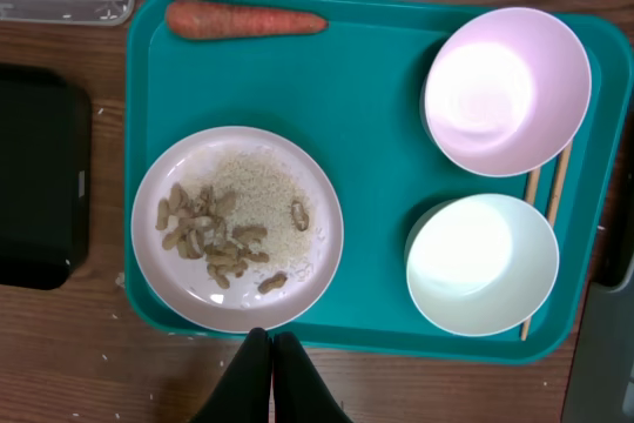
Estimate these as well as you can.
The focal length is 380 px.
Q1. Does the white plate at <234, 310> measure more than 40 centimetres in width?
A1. No

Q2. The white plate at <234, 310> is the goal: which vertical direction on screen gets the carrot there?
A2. Down

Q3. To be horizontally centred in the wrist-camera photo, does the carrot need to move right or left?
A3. Right

